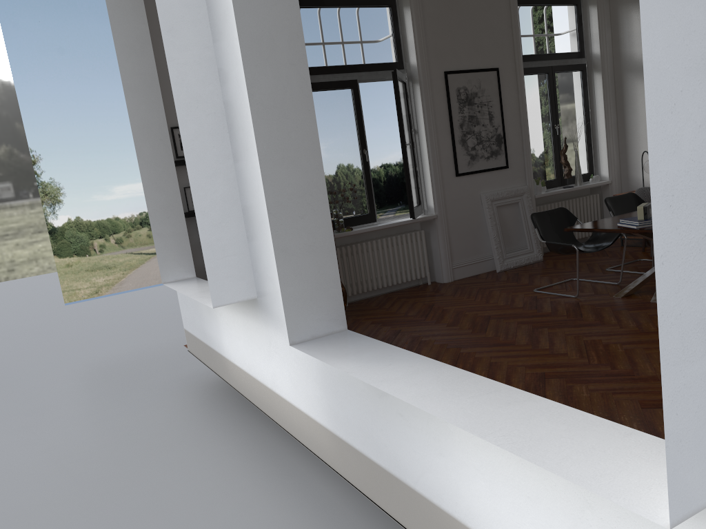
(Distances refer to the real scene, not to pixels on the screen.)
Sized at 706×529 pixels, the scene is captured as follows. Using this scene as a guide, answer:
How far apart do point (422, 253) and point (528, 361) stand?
11.6 feet

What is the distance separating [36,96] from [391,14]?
5041 millimetres

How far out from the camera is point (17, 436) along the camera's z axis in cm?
579

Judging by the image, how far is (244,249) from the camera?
3932 mm

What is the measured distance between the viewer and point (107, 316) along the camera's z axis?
37.3ft

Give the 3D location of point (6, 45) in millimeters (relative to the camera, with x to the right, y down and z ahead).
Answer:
(-4711, -3158, 8311)

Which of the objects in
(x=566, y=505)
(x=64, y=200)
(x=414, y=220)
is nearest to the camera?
(x=566, y=505)

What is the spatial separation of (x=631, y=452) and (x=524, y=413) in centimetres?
33

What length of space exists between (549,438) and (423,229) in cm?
671

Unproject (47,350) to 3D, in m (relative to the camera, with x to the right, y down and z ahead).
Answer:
(-4.62, 1.11, 9.23)

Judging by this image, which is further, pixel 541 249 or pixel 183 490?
pixel 541 249

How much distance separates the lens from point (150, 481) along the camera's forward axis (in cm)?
446

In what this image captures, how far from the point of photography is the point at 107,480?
459cm

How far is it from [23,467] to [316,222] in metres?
3.89

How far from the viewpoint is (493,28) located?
800cm

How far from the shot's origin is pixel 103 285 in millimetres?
9158

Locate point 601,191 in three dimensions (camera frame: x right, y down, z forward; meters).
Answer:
(3.85, -1.33, 9.47)

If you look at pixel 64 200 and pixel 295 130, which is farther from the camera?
pixel 64 200

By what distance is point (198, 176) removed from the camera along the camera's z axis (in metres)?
3.76

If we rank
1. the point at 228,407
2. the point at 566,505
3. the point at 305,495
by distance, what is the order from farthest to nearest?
the point at 228,407
the point at 305,495
the point at 566,505

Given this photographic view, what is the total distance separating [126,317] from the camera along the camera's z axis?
11.0m

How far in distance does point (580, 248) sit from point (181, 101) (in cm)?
468

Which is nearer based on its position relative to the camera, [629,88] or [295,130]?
[295,130]
